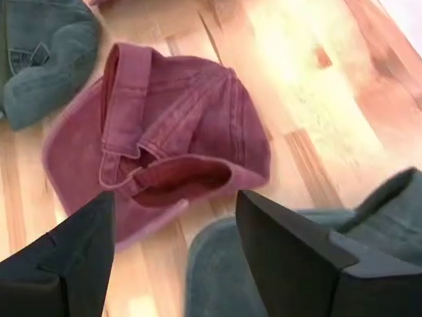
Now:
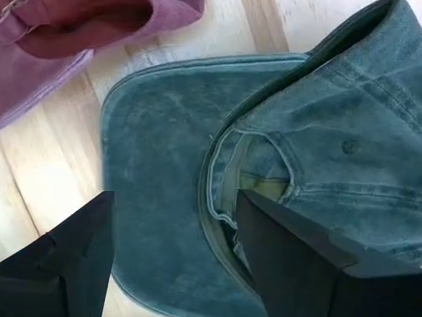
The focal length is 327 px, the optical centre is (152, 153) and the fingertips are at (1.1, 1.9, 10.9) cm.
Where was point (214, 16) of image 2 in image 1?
[280, 183]
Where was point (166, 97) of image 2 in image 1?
[242, 242]
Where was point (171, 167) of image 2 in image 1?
[245, 309]
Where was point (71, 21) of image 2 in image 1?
[173, 184]
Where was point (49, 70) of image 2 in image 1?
[153, 215]
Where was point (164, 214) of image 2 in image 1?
out of view
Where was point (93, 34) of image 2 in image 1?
[188, 191]
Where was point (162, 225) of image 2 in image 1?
out of view
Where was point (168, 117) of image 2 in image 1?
[243, 260]
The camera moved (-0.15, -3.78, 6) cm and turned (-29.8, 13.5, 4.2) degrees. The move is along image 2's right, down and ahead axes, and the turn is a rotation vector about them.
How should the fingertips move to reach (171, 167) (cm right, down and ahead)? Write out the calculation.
Match in image 1: (245, 309)
Lens distortion: small
Without the rotation = (245, 309) rotated by (29.8, -13.5, -4.2) degrees = (163, 122)
Disparity in y = 122 - 167 = -45 px
Pixels from centre = 122 - 153 = -31 px
Depth = (focal length * move down - pixels from centre * move ahead) / disparity = (327 * (-3.78) - (-31) * 6) / (-45) = (-1236.06 - (-186)) / (-45) = -1050.06 / (-45) = 23.3 cm
Right of the camera = (x - centre x) * depth / focal length = (171 - 152) * 23.3 / 327 = 1.4 cm
Down from the camera = (y - centre y) * depth / focal length = (167 - 153) * 23.3 / 327 = 1.0 cm
From the fingertips = (right, down, depth) - fingertips = (1.4, 1.0, 23.3) - (1.1, 1.9, 10.9) = (0.3, -0.9, 12.4) cm
Is that point where the fingertips would close? no
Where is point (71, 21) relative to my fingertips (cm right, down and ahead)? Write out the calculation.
Match in image 1: (173, 184)
Lens distortion: small
Without the rotation = (173, 184) rotated by (29.8, -13.5, -4.2) degrees = (87, 4)
Disparity in y = 4 - 21 = -17 px
Pixels from centre = 4 - 153 = -149 px
Depth = (focal length * move down - pixels from centre * move ahead) / disparity = (327 * (-3.78) - (-149) * 6) / (-17) = (-1236.06 - (-894)) / (-17) = -342.06 / (-17) = 20.1 cm
Right of the camera = (x - centre x) * depth / focal length = (71 - 152) * 20.1 / 327 = -5.0 cm
Down from the camera = (y - centre y) * depth / focal length = (21 - 153) * 20.1 / 327 = -8.1 cm
From the fingertips = (right, down, depth) - fingertips = (-5.0, -8.1, 20.1) - (1.1, 1.9, 10.9) = (-6.1, -10.0, 9.2) cm
Is that point where the fingertips would close? no
